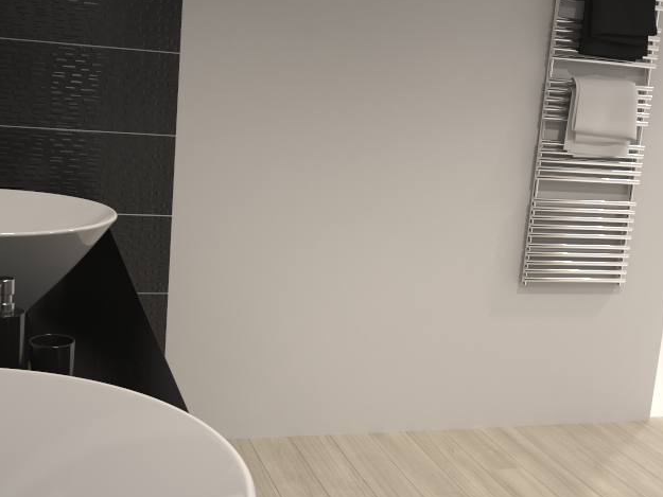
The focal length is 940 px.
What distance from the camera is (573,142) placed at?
12.0 ft

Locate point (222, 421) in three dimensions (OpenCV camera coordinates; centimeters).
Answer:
(-41, 65, 352)

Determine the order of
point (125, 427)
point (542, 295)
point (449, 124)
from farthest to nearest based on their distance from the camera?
1. point (542, 295)
2. point (449, 124)
3. point (125, 427)

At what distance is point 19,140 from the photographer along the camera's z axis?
3.10m

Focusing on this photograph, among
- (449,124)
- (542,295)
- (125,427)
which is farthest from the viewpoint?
(542,295)

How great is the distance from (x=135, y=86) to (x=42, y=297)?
1274 millimetres

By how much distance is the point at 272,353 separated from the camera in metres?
3.52

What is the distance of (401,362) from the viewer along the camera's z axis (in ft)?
12.1

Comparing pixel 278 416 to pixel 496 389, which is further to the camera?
pixel 496 389

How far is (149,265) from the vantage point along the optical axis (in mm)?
3311

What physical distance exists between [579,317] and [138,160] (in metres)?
1.91

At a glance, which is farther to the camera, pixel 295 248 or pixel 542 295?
pixel 542 295

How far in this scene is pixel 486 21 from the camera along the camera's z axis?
351 cm

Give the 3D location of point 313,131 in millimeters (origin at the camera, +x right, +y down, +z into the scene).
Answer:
(-65, -421, 3395)

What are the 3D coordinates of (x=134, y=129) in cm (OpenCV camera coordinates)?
(-67, -40, 320)

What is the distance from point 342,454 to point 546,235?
3.86ft

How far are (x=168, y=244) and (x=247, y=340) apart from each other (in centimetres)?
47

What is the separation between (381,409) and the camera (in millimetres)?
3707

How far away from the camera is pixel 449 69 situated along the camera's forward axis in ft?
11.5

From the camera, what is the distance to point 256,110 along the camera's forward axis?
3317mm

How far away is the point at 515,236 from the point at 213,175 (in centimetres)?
123

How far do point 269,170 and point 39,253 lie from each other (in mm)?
1697

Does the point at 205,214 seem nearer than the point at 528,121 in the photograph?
Yes
